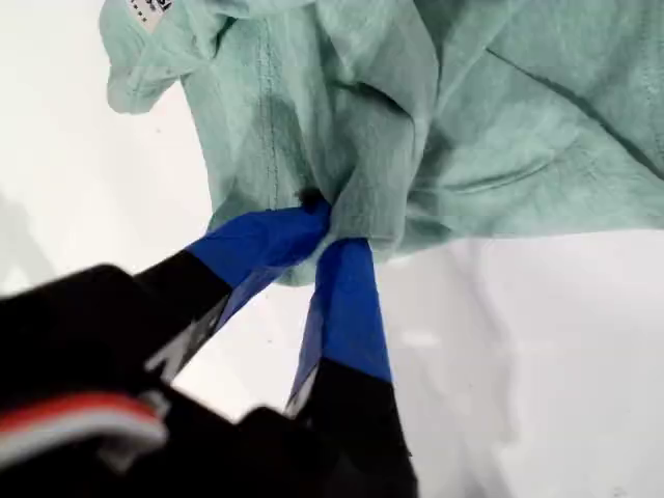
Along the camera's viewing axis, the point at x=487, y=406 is 25.2 cm out.
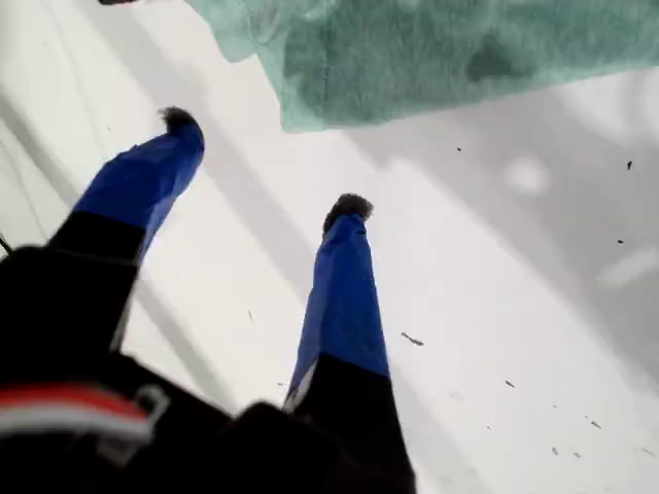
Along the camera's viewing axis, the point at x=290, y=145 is 23.5 cm out.
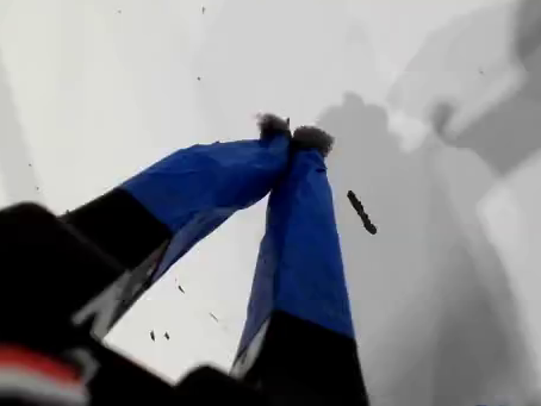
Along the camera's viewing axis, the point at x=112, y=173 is 26.7 cm out.
